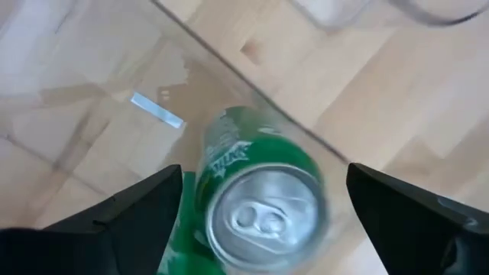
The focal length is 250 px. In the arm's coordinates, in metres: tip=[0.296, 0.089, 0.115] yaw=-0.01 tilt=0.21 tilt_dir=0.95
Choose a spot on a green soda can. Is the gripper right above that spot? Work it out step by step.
Green soda can: at (262, 224)
Going straight down, the gripper lands at: (267, 180)
Error right in the image ~ -0.003 m
Error up in the image ~ -0.018 m
Image right, in the arm's axes = (cos(yaw), sin(yaw)) = (cos(-0.01), sin(-0.01)) = (1.000, -0.010)
Image up, in the arm's axes = (-sin(yaw), cos(yaw)) = (0.010, 1.000)
Move = error right * image right + error up * image up = -0.003 * (1.000, -0.010) + (-0.018) * (0.010, 1.000) = (-0.003, -0.018) m
New position = tip + move = (0.296, 0.089) + (-0.003, -0.018) = (0.293, 0.071) m
Distance to move = sqrt((-0.003)**2 + (-0.018)**2) = 0.018 m
Lined up (within 0.02 m)? 0.018 < 0.02, so yes
